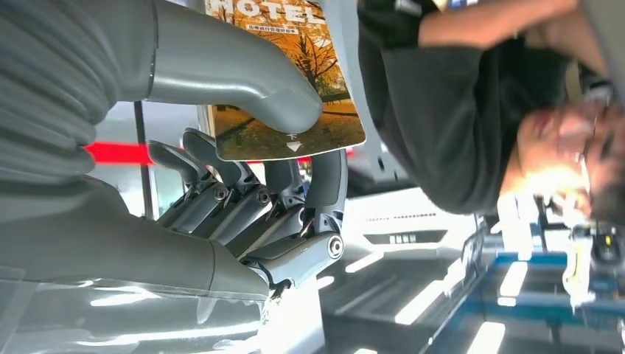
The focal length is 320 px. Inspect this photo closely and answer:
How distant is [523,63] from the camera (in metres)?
0.619

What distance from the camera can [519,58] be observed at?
620 mm

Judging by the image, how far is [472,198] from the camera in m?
0.549

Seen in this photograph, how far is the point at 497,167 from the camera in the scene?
53.8 cm
